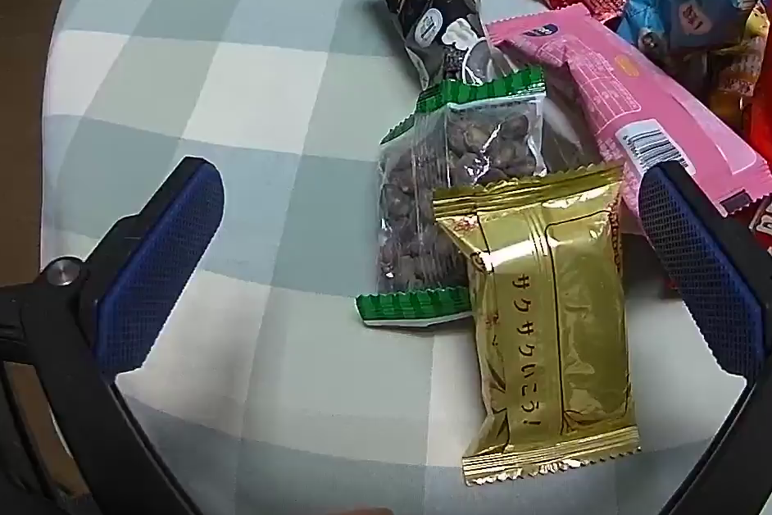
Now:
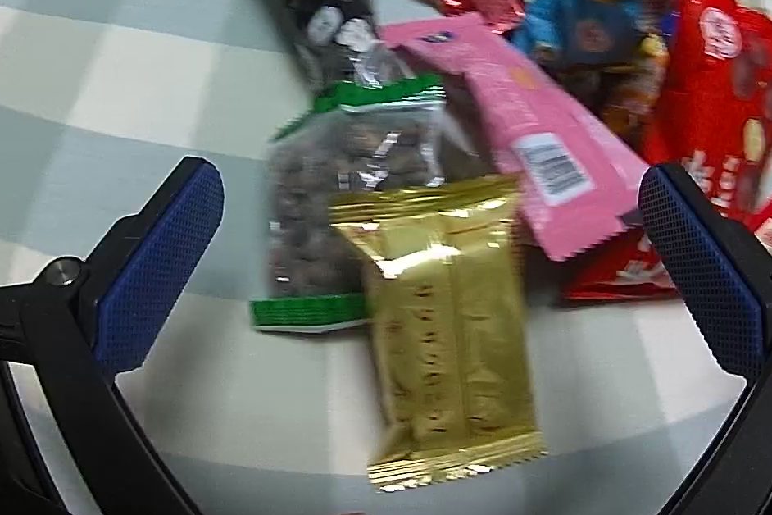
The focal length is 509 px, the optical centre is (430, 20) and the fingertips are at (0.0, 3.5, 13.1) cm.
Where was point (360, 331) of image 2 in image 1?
[465, 324]
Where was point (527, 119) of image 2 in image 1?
[629, 106]
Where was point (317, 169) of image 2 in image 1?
[424, 166]
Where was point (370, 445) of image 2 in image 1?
[466, 437]
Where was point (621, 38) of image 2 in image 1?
[720, 18]
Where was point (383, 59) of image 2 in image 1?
[488, 56]
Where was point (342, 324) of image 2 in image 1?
[448, 317]
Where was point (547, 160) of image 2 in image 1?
[650, 147]
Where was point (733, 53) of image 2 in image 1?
out of view
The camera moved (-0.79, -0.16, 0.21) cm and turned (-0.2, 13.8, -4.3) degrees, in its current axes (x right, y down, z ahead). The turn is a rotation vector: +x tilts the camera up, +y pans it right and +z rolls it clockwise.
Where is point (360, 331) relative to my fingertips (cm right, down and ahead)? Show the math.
In image 1: (465, 324)
Lens distortion: too large to triangulate
Estimated depth ≈ 14.0 cm
Right of the camera ≈ -2.2 cm
Down from the camera ≈ 9.9 cm
Offset = (right, down, depth) − fingertips = (-2.2, 9.9, 14.0) − (0.0, 3.5, 13.1) = (-2.2, 6.4, 0.9) cm
Between the fingers? no
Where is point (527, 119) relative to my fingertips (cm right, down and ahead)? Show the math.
In image 1: (629, 106)
Lens distortion: too large to triangulate
Estimated depth ≈ 16.4 cm
Right of the camera = (x − centre x) × depth / focal length = (527 − 430) × 16.4 / 509 = 3.1 cm
Down from the camera = (y − centre y) × depth / focal length = (119 − 20) × 16.4 / 509 = 3.2 cm
Offset = (right, down, depth) − fingertips = (3.1, 3.2, 16.4) − (0.0, 3.5, 13.1) = (3.1, -0.3, 3.3) cm
Between the fingers? no
